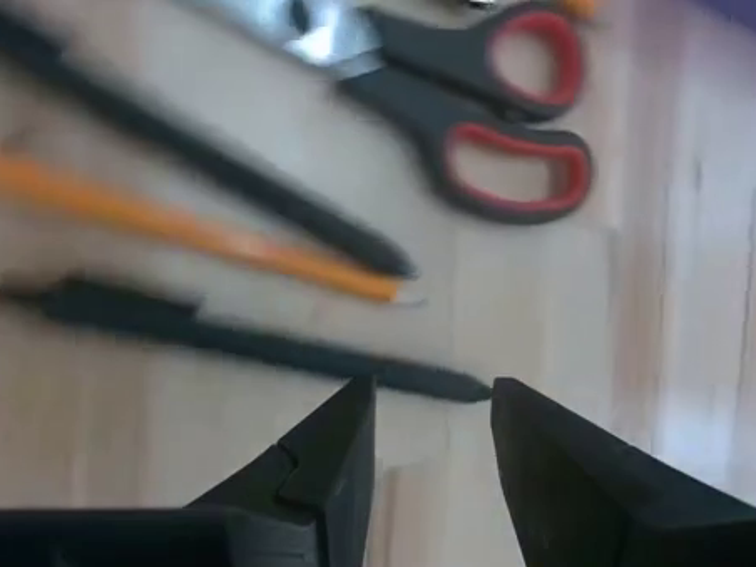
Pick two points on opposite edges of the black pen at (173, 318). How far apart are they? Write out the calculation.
Real span ≈ 13.4 cm
Edges: (1, 285), (475, 378)
Apparent span = √((475 − 1)² + (378 − 285)²) = 483 px
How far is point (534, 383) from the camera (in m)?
0.206
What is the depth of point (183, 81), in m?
0.131
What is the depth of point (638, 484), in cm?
6.4
